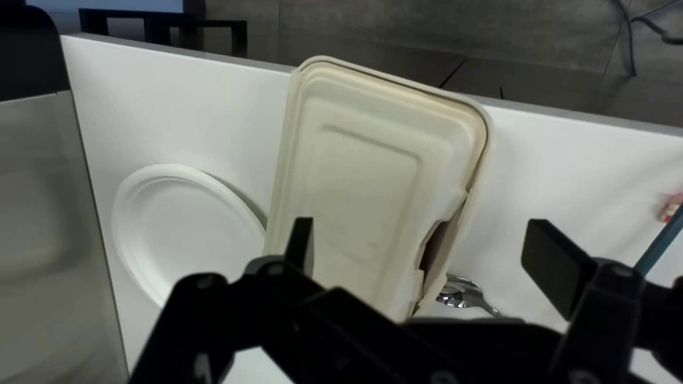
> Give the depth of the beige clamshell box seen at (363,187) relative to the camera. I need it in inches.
Approximately 11.0 in.
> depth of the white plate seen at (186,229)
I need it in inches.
About 18.0 in.
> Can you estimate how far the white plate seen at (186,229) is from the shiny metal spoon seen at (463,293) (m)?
Estimated: 0.313 m.
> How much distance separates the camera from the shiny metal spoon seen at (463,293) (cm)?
Estimated at 34.8 cm.
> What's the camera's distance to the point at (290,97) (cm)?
Depth: 29.6 cm.
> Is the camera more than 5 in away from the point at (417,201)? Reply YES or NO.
YES
